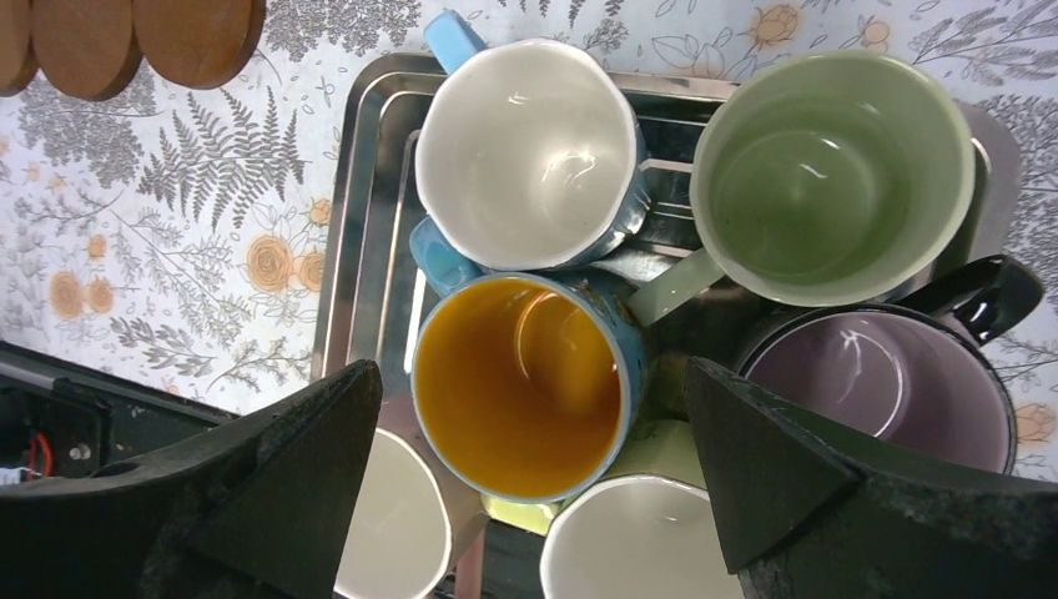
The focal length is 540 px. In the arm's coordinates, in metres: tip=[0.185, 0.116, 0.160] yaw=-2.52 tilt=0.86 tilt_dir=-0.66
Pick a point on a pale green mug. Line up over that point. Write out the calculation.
Pale green mug: pixel (831, 175)
Where the gripper would land: (627, 321)
Offset right in the image ≈ 0.099 m
Offset up in the image ≈ 0.073 m
Image right, in the arm's axes = (cos(yaw), sin(yaw)) = (cos(-2.52), sin(-2.52)) = (-0.813, -0.582)
Image up, in the arm's axes = (-sin(yaw), cos(yaw)) = (0.582, -0.813)
Move = offset right × image right + offset up × image up = 0.099 × (-0.813, -0.582) + 0.073 × (0.582, -0.813) = (-0.038, -0.117) m
Target = tip + move = (0.185, 0.116) + (-0.038, -0.117) = (0.147, -0.001) m
Distance to move = √((-0.038)² + (-0.117)²) = 0.123 m
Lined up to begin with (within 0.02 m)? 0.123 ≥ 0.02, so no
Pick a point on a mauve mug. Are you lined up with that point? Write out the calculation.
Mauve mug: pixel (880, 365)
Where the gripper would land: (627, 321)
Offset right in the image ≈ 0.120 m
Offset up in the image ≈ -0.016 m
Image right, in the arm's axes = (cos(yaw), sin(yaw)) = (cos(-2.52), sin(-2.52)) = (-0.813, -0.582)
Image up, in the arm's axes = (-sin(yaw), cos(yaw)) = (0.582, -0.813)
Move = offset right × image right + offset up × image up = 0.120 × (-0.813, -0.582) + (-0.016) × (0.582, -0.813) = (-0.107, -0.057) m
Target = tip + move = (0.185, 0.116) + (-0.107, -0.057) = (0.078, 0.059) m
Distance to move = √((-0.107)² + (-0.057)²) = 0.121 m
Lined up (within 0.02 m)? 0.121 ≥ 0.02, so no
